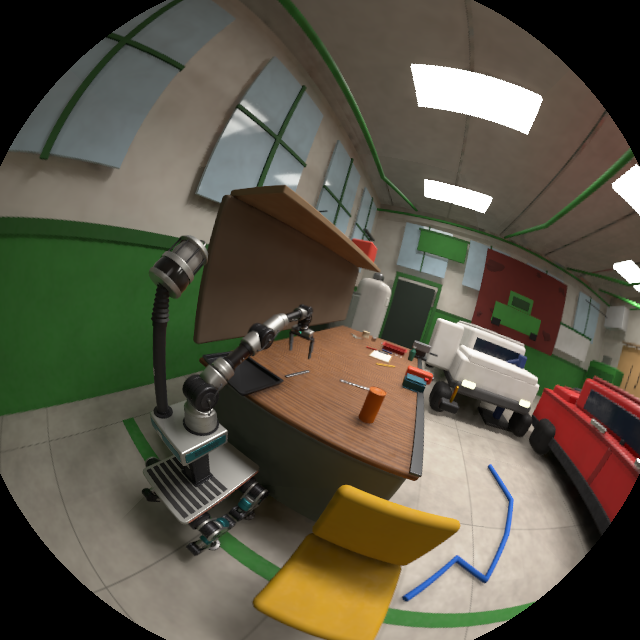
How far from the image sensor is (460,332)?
3083 millimetres

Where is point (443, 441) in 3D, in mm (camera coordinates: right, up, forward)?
(1617, -1591, 2162)

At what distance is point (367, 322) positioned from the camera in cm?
485.3

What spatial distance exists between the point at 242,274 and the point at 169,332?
1.357 metres

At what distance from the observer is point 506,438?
2214 millimetres

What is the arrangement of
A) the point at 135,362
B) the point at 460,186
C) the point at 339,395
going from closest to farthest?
the point at 339,395 → the point at 135,362 → the point at 460,186

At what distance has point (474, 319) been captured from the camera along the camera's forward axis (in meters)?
6.046

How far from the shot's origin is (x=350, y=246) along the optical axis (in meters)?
1.814

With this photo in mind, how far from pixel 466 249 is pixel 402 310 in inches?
129.00

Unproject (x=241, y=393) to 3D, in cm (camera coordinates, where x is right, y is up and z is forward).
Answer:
(-37.6, -35.2, 93.6)

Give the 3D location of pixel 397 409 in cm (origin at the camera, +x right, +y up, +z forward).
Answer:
(48.7, -56.3, 120.6)

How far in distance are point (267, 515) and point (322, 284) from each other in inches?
87.83

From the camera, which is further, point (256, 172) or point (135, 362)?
point (256, 172)

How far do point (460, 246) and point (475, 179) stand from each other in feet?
9.393

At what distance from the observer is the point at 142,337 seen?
162.3 centimetres

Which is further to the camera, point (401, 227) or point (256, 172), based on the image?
point (401, 227)

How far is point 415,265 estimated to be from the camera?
6.929 meters

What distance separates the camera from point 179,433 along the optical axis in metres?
0.610

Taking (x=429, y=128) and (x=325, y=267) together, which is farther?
(x=429, y=128)

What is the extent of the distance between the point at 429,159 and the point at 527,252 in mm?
5492

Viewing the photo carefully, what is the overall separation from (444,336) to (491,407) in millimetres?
2390

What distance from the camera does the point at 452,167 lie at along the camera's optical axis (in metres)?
3.564

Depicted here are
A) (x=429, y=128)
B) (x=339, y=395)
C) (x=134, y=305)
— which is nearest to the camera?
(x=339, y=395)
